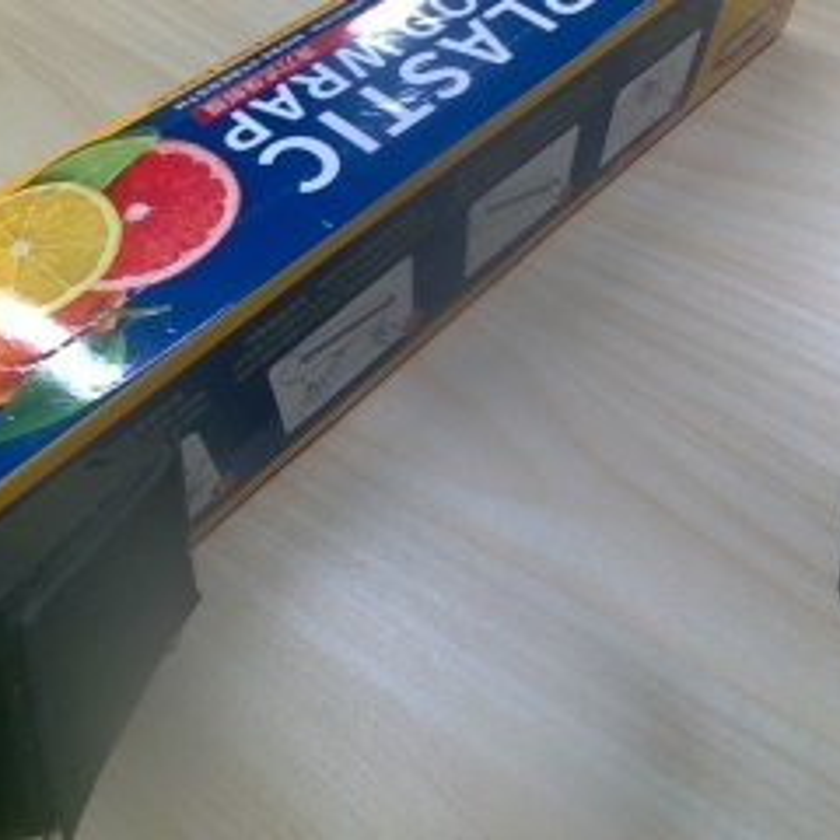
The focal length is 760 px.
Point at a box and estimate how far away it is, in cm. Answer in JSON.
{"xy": [176, 292], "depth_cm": 12.4}
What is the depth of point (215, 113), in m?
0.149
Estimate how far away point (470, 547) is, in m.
0.151
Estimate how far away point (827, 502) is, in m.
0.157
